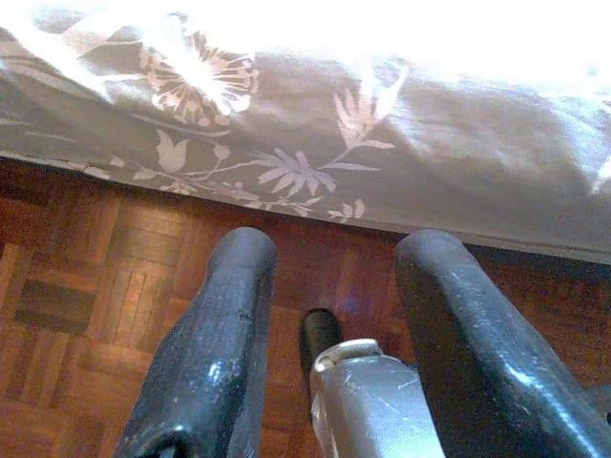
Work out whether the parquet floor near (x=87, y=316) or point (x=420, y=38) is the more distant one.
the parquet floor near (x=87, y=316)
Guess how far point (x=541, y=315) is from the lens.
69.6 cm
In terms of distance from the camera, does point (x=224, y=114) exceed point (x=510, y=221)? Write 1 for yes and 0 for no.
0
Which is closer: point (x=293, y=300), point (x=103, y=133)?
point (x=103, y=133)
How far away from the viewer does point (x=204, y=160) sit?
33.6 cm
